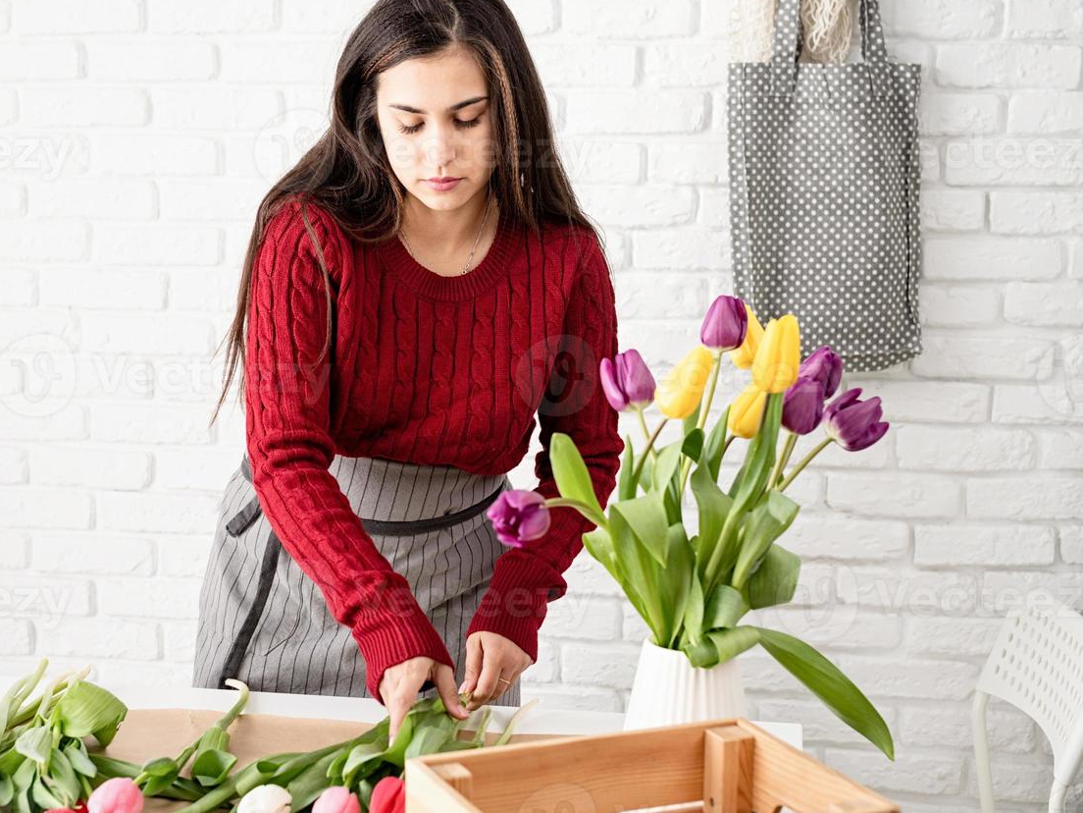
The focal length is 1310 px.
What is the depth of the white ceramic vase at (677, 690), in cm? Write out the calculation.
Endpoints: (625, 713), (746, 713)
Physical size ≈ 9.1 cm
Size in the image = 746 - 625 = 121 px
Depth = focal length · physical size / size in the image = 1310 · 9.1 / 121 = 98.5 cm
